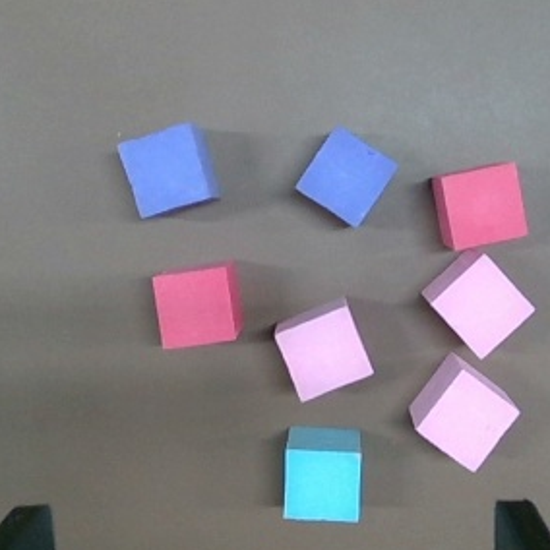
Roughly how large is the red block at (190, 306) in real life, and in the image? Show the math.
Real size ≈ 6.5 cm
Endpoints: (158, 311), (238, 300)
Size in pixels = √((238 − 158)² + (311 − 300)²) = 81 px
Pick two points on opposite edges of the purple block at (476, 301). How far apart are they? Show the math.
Real size ≈ 5.8 cm
Endpoints: (451, 326), (505, 276)
Size in pixels = √((505 − 451)² + (326 − 276)²) = 74 px
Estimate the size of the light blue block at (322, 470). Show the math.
Real size ≈ 7.4 cm
Endpoints: (321, 519), (324, 428)
Size in pixels = √((324 − 321)² + (519 − 428)²) = 91 px
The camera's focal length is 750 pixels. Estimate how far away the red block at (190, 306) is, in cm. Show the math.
Distance from the camera = focal length × real size / size in pixels = 750 × 6.5 / 81 = 60.2 cm
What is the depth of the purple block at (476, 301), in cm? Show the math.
Distance from the camera = focal length × real size / size in pixels = 750 × 5.8 / 74 = 58.8 cm
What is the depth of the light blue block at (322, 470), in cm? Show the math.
Distance from the camera = focal length × real size / size in pixels = 750 × 7.4 / 91 = 61.0 cm
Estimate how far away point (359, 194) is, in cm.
58.9
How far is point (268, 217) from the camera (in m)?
0.648
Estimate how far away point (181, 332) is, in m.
0.595
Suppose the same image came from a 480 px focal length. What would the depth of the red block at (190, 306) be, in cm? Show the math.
Distance from the camera = focal length × real size / size in pixels = 480 × 6.5 / 81 = 38.5 cm
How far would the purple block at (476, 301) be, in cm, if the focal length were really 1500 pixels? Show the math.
Distance from the camera = focal length × real size / size in pixels = 1500 × 5.8 / 74 = 117.6 cm
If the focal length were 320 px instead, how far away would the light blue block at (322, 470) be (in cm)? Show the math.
Distance from the camera = focal length × real size / size in pixels = 320 × 7.4 / 91 = 26.0 cm
